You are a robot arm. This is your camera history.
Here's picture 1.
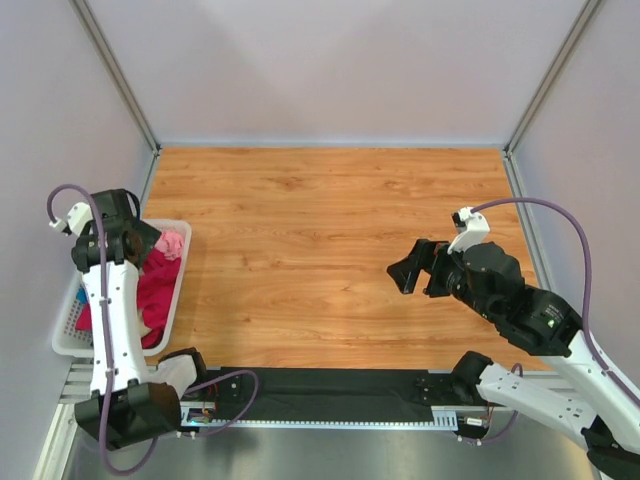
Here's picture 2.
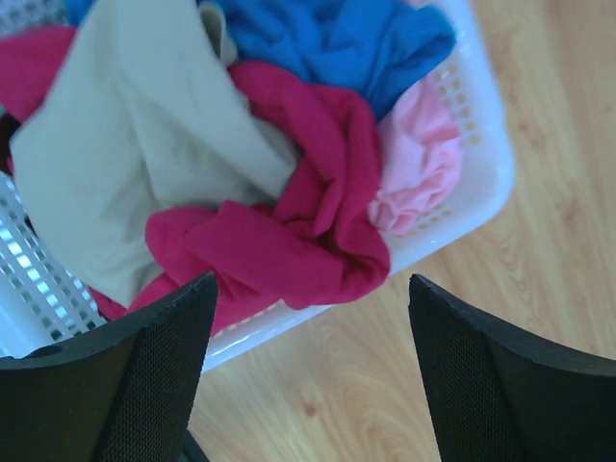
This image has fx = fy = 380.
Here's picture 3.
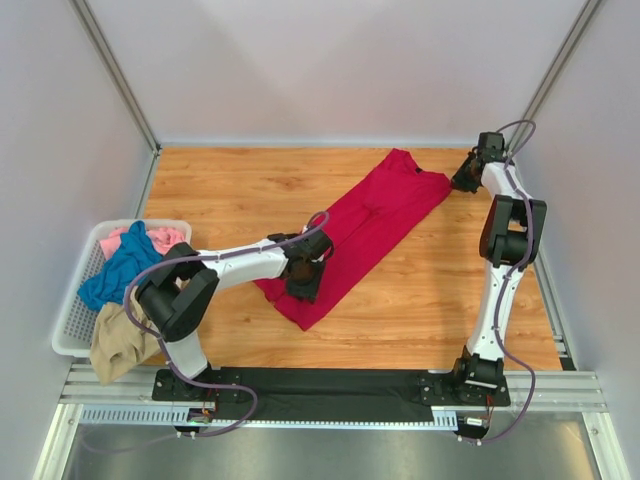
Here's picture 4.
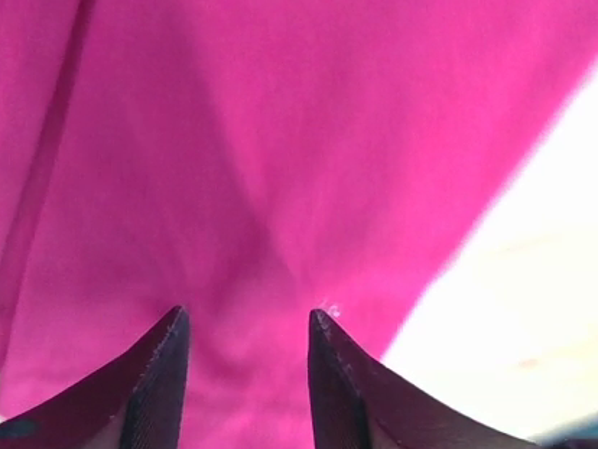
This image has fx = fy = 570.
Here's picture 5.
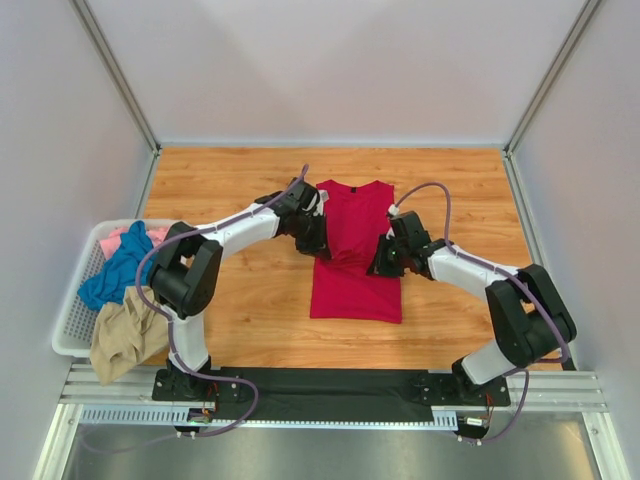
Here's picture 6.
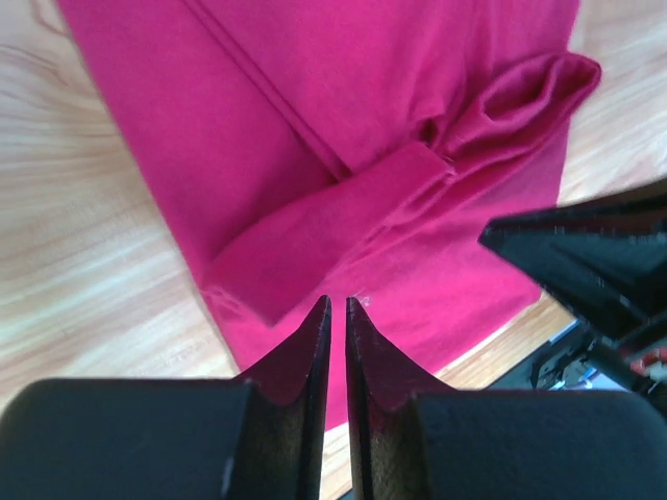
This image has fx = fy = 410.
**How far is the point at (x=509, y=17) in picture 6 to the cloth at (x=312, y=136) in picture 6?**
4.2in.

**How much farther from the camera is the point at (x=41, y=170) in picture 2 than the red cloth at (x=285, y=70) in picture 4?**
3.7in.

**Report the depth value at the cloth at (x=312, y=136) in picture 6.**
6.3in.

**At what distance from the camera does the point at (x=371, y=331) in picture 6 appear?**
4.3in.

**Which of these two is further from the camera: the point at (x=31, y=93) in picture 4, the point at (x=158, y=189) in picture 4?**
The point at (x=158, y=189) in picture 4.

